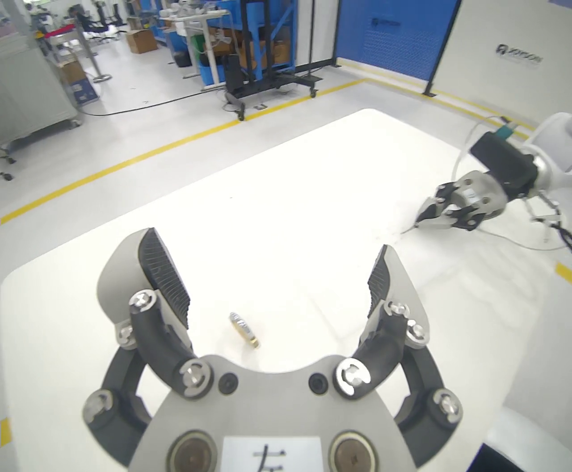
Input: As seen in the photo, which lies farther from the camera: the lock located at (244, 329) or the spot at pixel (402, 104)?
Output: The spot at pixel (402, 104).
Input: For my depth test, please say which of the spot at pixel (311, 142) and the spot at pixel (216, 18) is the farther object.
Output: The spot at pixel (216, 18).
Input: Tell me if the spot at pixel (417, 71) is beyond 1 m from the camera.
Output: Yes.
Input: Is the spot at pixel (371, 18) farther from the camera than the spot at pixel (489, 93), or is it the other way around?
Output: The spot at pixel (371, 18).
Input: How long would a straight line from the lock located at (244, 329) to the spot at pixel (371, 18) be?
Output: 3.83 m.
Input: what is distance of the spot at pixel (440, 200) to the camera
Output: 0.34 m.
